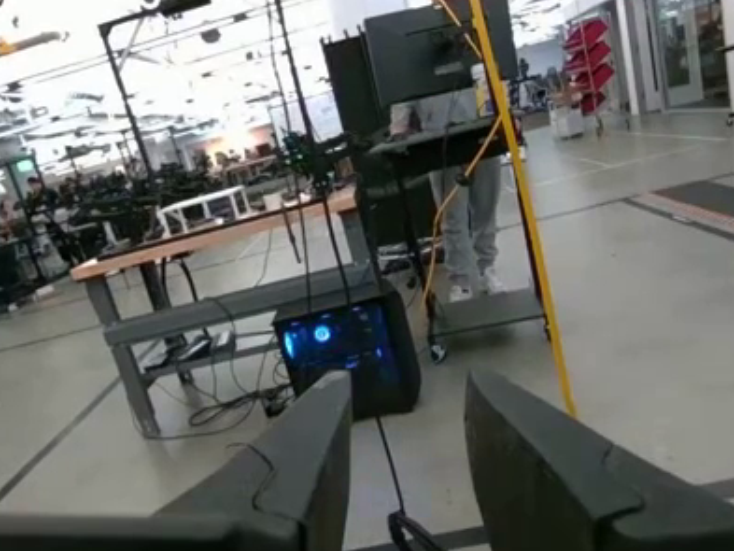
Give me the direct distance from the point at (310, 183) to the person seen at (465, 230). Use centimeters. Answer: 87 centimeters
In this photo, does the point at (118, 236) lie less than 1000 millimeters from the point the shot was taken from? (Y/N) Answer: N
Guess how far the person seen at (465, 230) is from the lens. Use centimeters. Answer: 305 centimeters
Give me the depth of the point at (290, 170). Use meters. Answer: 2.58 meters
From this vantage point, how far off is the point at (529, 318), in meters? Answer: 2.64 meters
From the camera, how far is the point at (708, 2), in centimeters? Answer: 630 centimeters
